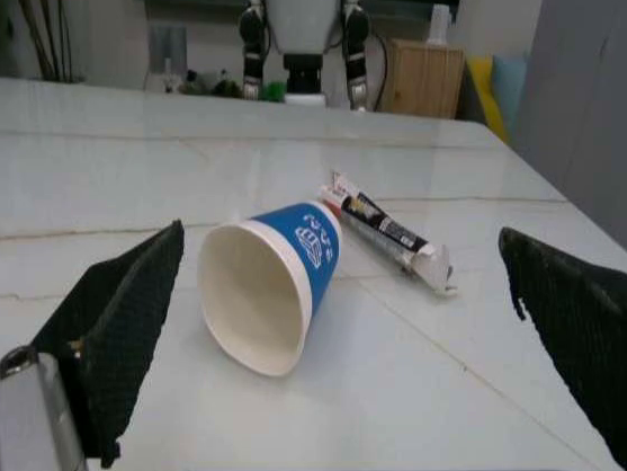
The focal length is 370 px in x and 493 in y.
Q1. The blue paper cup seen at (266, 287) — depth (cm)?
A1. Approx. 28.3 centimetres.

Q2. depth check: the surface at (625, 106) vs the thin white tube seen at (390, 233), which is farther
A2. The surface at (625, 106).

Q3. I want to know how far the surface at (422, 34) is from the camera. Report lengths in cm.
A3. Approx. 228.3 centimetres.

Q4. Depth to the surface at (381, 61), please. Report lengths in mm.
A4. Approx. 2359 millimetres.

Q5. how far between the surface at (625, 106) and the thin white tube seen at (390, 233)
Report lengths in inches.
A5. Approx. 43.9 inches.

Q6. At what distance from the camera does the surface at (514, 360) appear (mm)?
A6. Approx. 296 millimetres.

